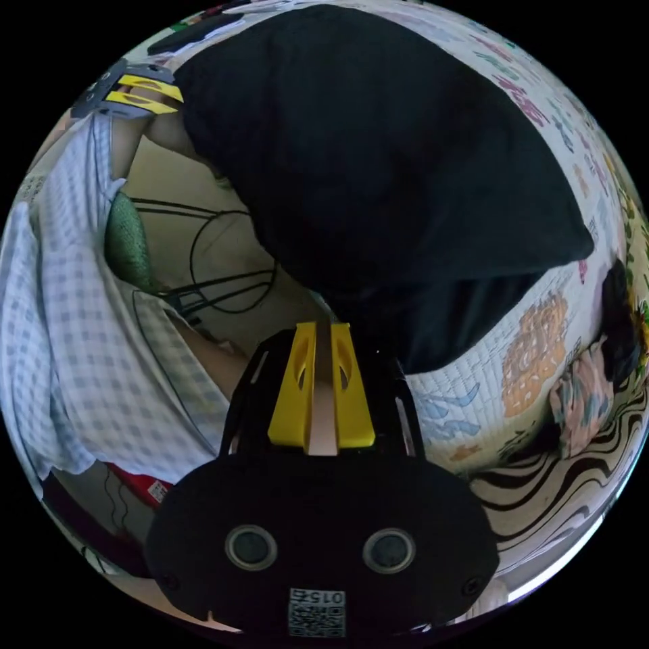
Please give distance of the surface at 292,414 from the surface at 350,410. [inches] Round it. Approximately 1 inch.
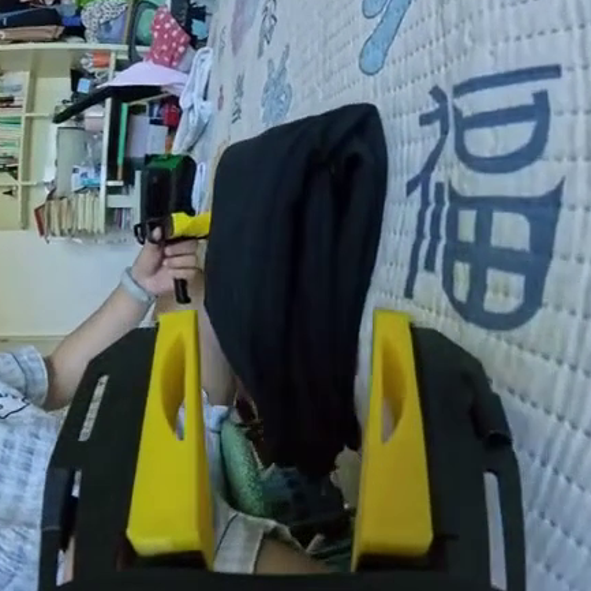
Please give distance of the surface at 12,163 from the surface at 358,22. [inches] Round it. Approximately 121 inches.
